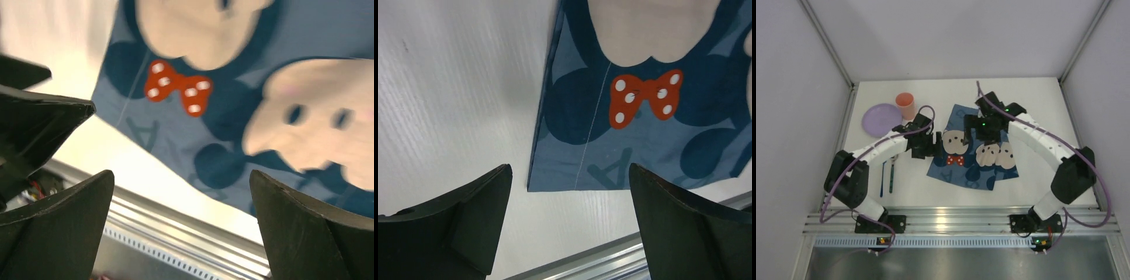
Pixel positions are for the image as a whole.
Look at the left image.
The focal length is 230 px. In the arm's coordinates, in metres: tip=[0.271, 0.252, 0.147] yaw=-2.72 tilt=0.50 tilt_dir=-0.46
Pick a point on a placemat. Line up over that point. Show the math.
Placemat: at (233, 111)
Spot straight below the gripper: (220, 107)
Offset right in the image ≈ 0.015 m
Offset up in the image ≈ -0.002 m
Image right, in the arm's axes = (cos(yaw), sin(yaw)) = (cos(-2.72), sin(-2.72)) = (-0.912, -0.409)
Image up, in the arm's axes = (-sin(yaw), cos(yaw)) = (0.409, -0.912)
Move = offset right * image right + offset up * image up = 0.015 * (-0.912, -0.409) + (-0.002) * (0.409, -0.912) = (-0.014, -0.004) m
Goal = tip + move = (0.271, 0.252) + (-0.014, -0.004) = (0.257, 0.248) m
Length of the move = sqrt((-0.014)^2 + (-0.004)^2) = 0.015 m
Already lined up (within 0.02 m)? 0.015 < 0.02, so yes
